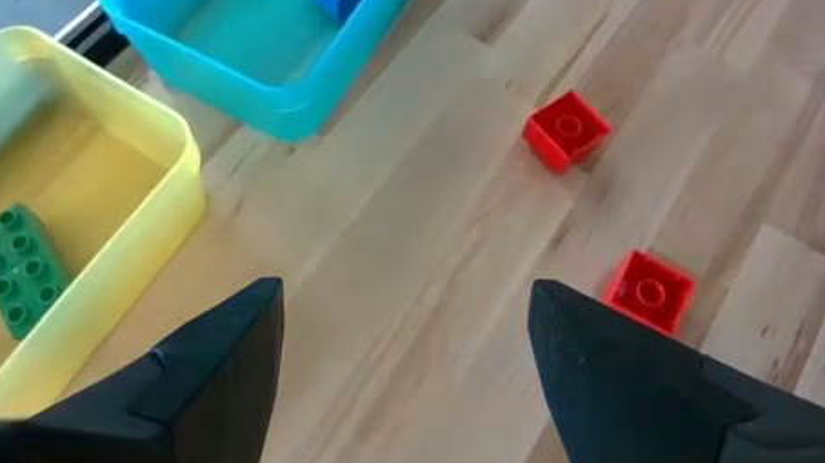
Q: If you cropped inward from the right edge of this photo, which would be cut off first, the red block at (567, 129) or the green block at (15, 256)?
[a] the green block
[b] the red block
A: b
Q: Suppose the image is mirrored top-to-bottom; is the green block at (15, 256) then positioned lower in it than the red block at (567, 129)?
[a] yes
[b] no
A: b
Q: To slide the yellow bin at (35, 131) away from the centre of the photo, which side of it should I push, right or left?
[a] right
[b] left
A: a
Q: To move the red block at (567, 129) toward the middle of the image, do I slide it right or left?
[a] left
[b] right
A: a
